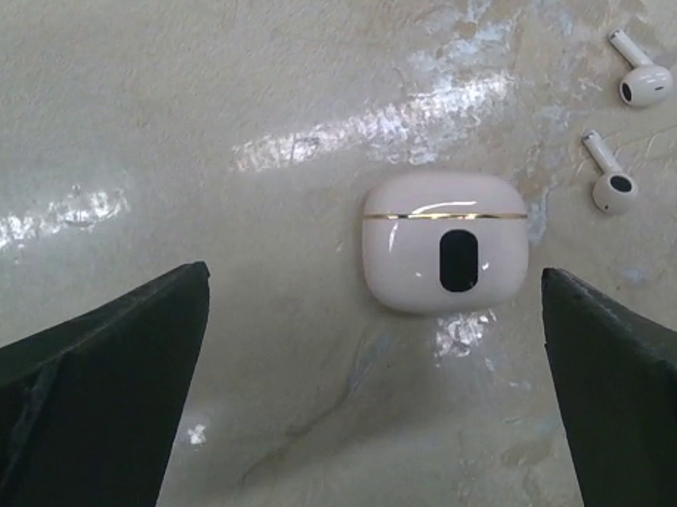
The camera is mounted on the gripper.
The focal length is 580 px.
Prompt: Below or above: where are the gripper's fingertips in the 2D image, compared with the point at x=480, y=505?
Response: above

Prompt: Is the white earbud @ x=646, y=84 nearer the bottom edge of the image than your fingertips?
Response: nope

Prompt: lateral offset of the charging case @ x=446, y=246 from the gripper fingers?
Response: right 0.021 meters

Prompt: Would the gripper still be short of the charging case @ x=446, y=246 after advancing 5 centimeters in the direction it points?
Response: nope

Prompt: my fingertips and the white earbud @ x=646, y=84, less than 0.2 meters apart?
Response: yep

